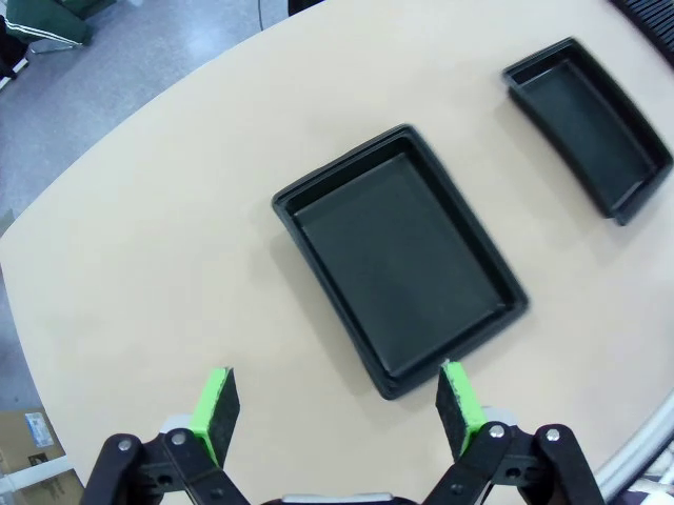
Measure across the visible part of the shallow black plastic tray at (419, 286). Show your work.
True span ≈ 18.7 cm
Opposite edges: (343, 157), (460, 357)
Span in the image = sqrt((460 - 343)^2 + (357 - 157)^2) = 232 px
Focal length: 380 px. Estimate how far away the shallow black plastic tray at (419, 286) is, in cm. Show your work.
Distance from the camera = focal length * true span / span in the image = 380 * 18.7 / 232 = 30.6 cm
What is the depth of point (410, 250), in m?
0.319
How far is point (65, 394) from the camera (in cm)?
31.7
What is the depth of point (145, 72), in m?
1.310
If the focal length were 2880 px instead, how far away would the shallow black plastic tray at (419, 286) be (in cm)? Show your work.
Distance from the camera = focal length * true span / span in the image = 2880 * 18.7 / 232 = 232.1 cm
